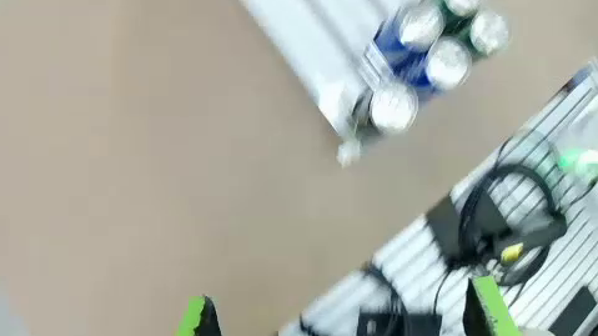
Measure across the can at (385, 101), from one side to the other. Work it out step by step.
Real size ≈ 5.3 cm
Opposite edges: (385, 84), (385, 134)
Size in pixels = 134 − 84 = 50 px
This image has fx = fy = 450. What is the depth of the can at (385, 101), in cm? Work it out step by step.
Distance from the camera = focal length × real size / size in pixels = 450 × 5.3 / 50 = 47.7 cm
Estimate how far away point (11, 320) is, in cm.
127.3
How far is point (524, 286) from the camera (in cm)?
78.0
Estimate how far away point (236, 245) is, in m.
0.560
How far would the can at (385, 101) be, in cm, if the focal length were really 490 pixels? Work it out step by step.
Distance from the camera = focal length × real size / size in pixels = 490 × 5.3 / 50 = 51.9 cm
